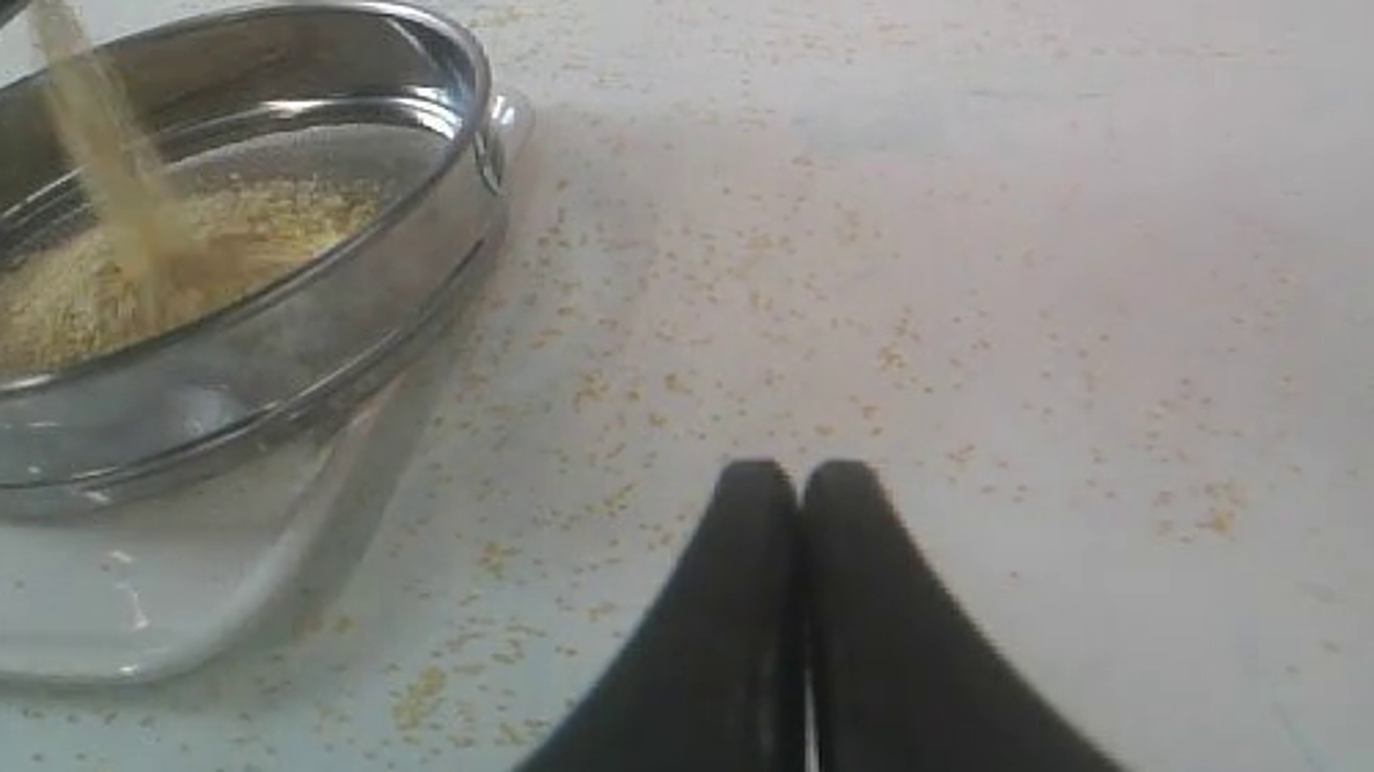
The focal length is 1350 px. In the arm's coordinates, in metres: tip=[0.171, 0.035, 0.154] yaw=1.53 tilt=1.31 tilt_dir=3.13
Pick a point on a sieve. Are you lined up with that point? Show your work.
Sieve: pixel (421, 193)
Where the gripper would land if lowered vertically: below the picture
Offset right in the picture ~ -0.106 m
Offset up in the picture ~ 0.226 m
Picture right, in the arm's axes = (cos(yaw), sin(yaw)) = (cos(1.53), sin(1.53)) = (0.041, 0.999)
Picture up, in the arm's axes = (-sin(yaw), cos(yaw)) = (-0.999, 0.041)
Move = offset right * picture right + offset up * picture up = -0.106 * (0.041, 0.999) + 0.226 * (-0.999, 0.041) = (-0.230, -0.097) m
New position = tip + move = (0.171, 0.035) + (-0.230, -0.097) = (-0.059, -0.062) m
Distance to move = sqrt((-0.230)**2 + (-0.097)**2) = 0.250 m
Lined up (within 0.02 m)? 0.250 >= 0.02, so no
